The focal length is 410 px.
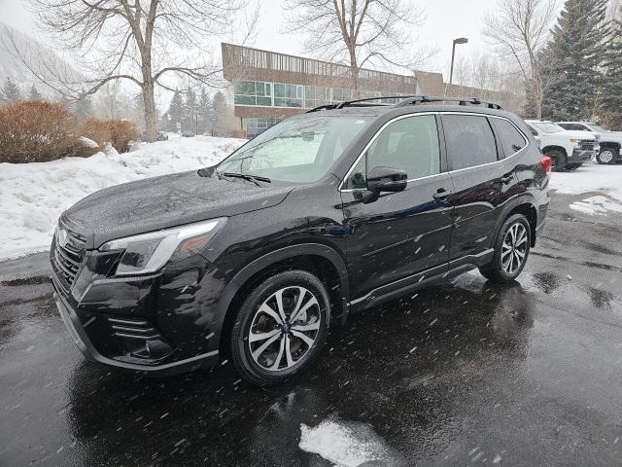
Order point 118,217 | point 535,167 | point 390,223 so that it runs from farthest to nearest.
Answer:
point 535,167, point 390,223, point 118,217

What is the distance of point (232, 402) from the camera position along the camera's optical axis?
2629 mm

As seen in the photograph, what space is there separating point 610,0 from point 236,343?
50.7 metres

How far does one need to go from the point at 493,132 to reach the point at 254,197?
110 inches

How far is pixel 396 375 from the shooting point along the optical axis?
2930 mm

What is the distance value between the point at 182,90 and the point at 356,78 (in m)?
8.96

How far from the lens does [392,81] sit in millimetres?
40094

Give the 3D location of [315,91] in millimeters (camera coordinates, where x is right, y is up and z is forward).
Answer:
(466, 15062, 44000)

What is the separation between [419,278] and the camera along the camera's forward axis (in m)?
3.49

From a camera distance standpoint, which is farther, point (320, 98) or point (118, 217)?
point (320, 98)

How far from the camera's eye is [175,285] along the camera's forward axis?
2.28 meters

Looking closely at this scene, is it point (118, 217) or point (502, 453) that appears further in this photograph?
point (118, 217)

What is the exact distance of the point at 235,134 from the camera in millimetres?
33125

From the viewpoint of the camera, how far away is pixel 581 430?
2.38 metres

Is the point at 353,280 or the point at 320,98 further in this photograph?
the point at 320,98

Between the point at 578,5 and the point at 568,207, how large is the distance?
30.5 m

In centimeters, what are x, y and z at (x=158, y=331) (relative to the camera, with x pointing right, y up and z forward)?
(-85, -54, 229)

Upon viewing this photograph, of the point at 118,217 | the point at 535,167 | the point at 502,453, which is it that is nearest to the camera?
the point at 502,453

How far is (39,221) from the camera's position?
261 inches

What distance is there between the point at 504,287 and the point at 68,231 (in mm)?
4171

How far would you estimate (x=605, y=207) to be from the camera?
9.20m

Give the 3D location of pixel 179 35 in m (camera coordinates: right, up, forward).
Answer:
(-4.88, 7.34, 15.32)

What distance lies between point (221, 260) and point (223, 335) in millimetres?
513
